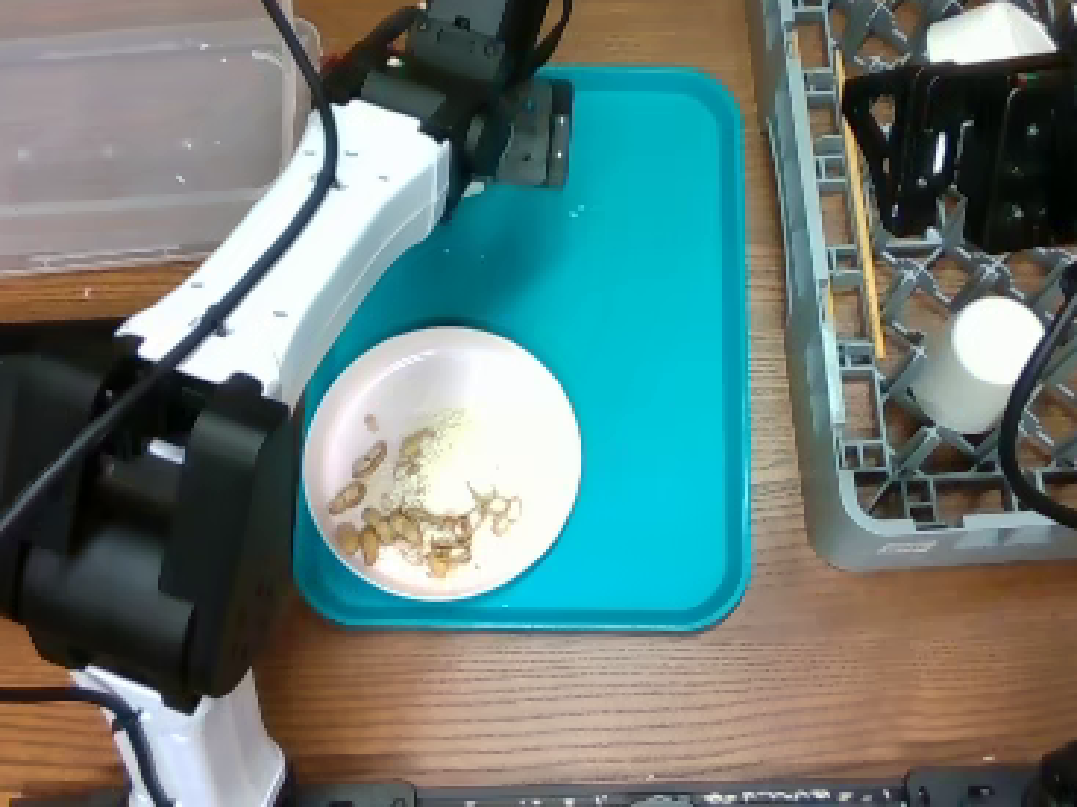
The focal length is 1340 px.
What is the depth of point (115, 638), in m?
0.481
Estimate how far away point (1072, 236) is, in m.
0.509
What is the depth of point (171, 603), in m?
0.476
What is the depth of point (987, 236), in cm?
49.2
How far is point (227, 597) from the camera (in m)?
0.466
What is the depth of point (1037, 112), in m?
0.478
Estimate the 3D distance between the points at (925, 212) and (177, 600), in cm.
31.0
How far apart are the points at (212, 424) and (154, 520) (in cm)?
6.4
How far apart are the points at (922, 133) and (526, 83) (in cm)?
35.4
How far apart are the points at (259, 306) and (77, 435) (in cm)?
7.9
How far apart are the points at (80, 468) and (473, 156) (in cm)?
23.9
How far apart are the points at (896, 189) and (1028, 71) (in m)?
0.063
